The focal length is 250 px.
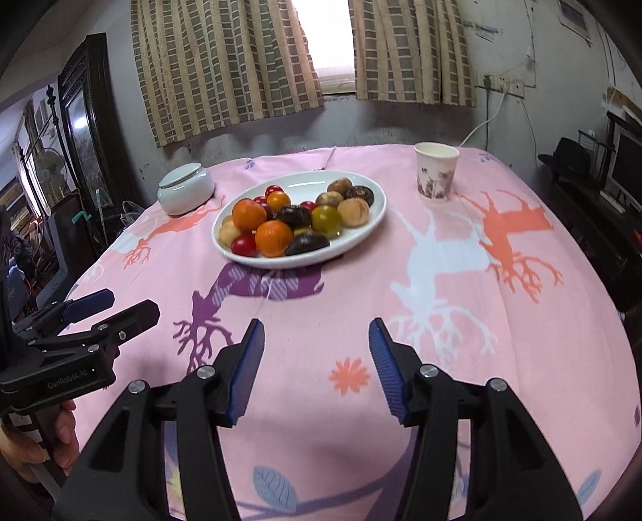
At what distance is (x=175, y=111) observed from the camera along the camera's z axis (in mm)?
881

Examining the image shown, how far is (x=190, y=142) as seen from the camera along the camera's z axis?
1.091 metres

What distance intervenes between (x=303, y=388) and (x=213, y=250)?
0.246 meters

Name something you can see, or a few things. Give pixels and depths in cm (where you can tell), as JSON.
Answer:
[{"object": "paper cup", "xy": [435, 170], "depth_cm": 30.9}, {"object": "white plate", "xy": [373, 219]}, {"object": "lidded pale ceramic jar", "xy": [185, 194], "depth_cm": 45.3}]

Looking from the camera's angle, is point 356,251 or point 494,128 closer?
point 356,251

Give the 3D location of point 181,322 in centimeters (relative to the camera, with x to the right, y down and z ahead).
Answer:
(-16.0, 7.0, 25.1)

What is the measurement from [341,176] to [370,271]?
0.711 ft

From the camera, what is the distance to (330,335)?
0.218 meters

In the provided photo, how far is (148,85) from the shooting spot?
802 millimetres

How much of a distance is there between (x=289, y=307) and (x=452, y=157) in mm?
295

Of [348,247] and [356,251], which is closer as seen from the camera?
[348,247]

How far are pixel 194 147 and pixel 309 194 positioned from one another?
42.56 inches

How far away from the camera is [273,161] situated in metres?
0.589

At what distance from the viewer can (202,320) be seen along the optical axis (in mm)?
249

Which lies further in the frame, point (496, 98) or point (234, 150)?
point (234, 150)

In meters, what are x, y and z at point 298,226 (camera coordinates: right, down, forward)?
(-0.024, -0.043, 0.298)

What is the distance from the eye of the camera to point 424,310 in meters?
0.216

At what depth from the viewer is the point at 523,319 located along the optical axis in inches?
6.78
